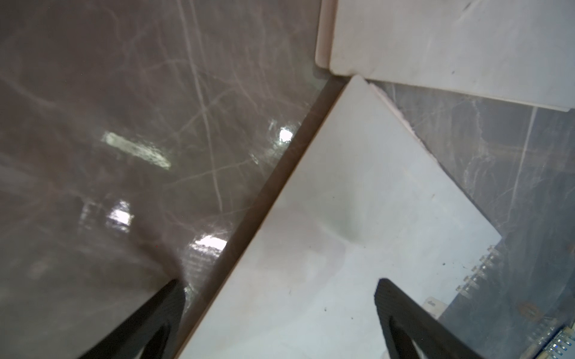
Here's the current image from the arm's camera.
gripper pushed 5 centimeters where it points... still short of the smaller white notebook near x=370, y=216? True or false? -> False
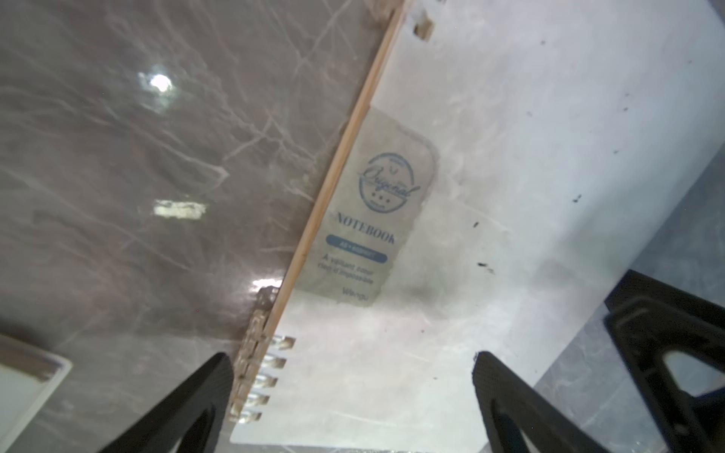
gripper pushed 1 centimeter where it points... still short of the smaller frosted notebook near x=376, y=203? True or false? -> True
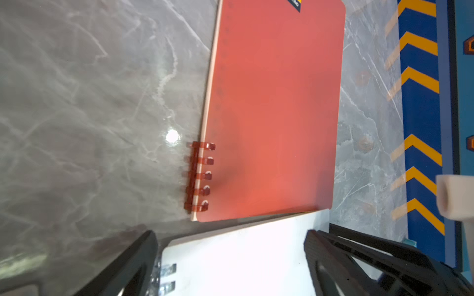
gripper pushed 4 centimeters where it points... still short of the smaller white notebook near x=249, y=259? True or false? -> False
